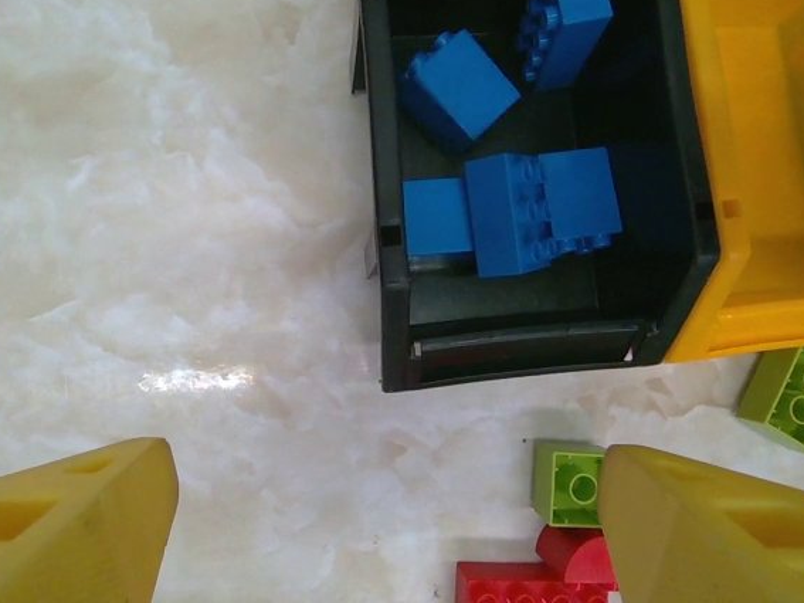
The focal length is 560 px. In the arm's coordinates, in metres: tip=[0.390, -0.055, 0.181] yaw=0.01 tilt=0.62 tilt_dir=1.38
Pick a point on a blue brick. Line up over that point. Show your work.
Blue brick: at (438, 230)
Going straight down, the gripper lands at: (337, 394)
Offset right in the picture ≈ 0.039 m
Offset up in the picture ≈ 0.070 m
Picture right, in the arm's axes = (cos(yaw), sin(yaw)) = (cos(0.01), sin(0.01)) = (1.000, 0.010)
Picture up, in the arm's axes = (-sin(yaw), cos(yaw)) = (-0.010, 1.000)
Move = offset right × picture right + offset up × picture up = 0.039 × (1.000, 0.010) + 0.070 × (-0.010, 1.000) = (0.038, 0.070) m
Target = tip + move = (0.390, -0.055) + (0.038, 0.070) = (0.428, 0.015) m
Distance to move = √(0.038² + 0.070²) = 0.080 m
Already lined up (within 0.02 m)? 0.080 ≥ 0.02, so no
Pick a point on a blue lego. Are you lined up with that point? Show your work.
Blue lego: at (454, 91)
Going straight down, the gripper lands at: (337, 394)
Offset right in the picture ≈ 0.046 m
Offset up in the picture ≈ 0.131 m
Picture right, in the arm's axes = (cos(yaw), sin(yaw)) = (cos(0.01), sin(0.01)) = (1.000, 0.010)
Picture up, in the arm's axes = (-sin(yaw), cos(yaw)) = (-0.010, 1.000)
Move = offset right × picture right + offset up × picture up = 0.046 × (1.000, 0.010) + 0.131 × (-0.010, 1.000) = (0.045, 0.131) m
Target = tip + move = (0.390, -0.055) + (0.045, 0.131) = (0.435, 0.076) m
Distance to move = √(0.045² + 0.131²) = 0.139 m
Lined up (within 0.02 m)? 0.139 ≥ 0.02, so no
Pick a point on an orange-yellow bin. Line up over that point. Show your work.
Orange-yellow bin: at (769, 77)
Going straight down, the gripper lands at: (337, 394)
Offset right in the picture ≈ 0.224 m
Offset up in the picture ≈ 0.163 m
Picture right, in the arm's axes = (cos(yaw), sin(yaw)) = (cos(0.01), sin(0.01)) = (1.000, 0.010)
Picture up, in the arm's axes = (-sin(yaw), cos(yaw)) = (-0.010, 1.000)
Move = offset right × picture right + offset up × picture up = 0.224 × (1.000, 0.010) + 0.163 × (-0.010, 1.000) = (0.222, 0.165) m
Target = tip + move = (0.390, -0.055) + (0.222, 0.165) = (0.612, 0.110) m
Distance to move = √(0.222² + 0.165²) = 0.277 m
Already lined up (within 0.02 m)? 0.277 ≥ 0.02, so no
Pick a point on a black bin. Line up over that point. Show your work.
Black bin: at (611, 305)
Going straight down, the gripper lands at: (337, 394)
Offset right in the picture ≈ 0.122 m
Offset up in the picture ≈ 0.041 m
Picture right, in the arm's axes = (cos(yaw), sin(yaw)) = (cos(0.01), sin(0.01)) = (1.000, 0.010)
Picture up, in the arm's axes = (-sin(yaw), cos(yaw)) = (-0.010, 1.000)
Move = offset right × picture right + offset up × picture up = 0.122 × (1.000, 0.010) + 0.041 × (-0.010, 1.000) = (0.122, 0.042) m
Target = tip + move = (0.390, -0.055) + (0.122, 0.042) = (0.512, -0.013) m
Distance to move = √(0.122² + 0.042²) = 0.129 m
Already lined up (within 0.02 m)? 0.129 ≥ 0.02, so no
